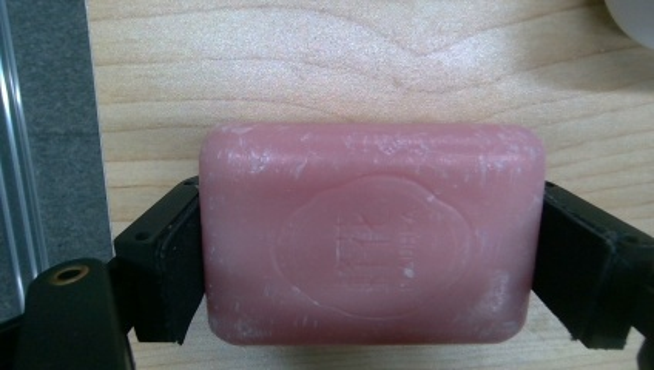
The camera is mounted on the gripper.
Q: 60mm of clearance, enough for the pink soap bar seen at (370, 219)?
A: yes
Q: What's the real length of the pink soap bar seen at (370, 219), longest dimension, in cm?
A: 7cm, roughly.
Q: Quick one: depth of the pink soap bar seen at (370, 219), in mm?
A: Around 68mm.
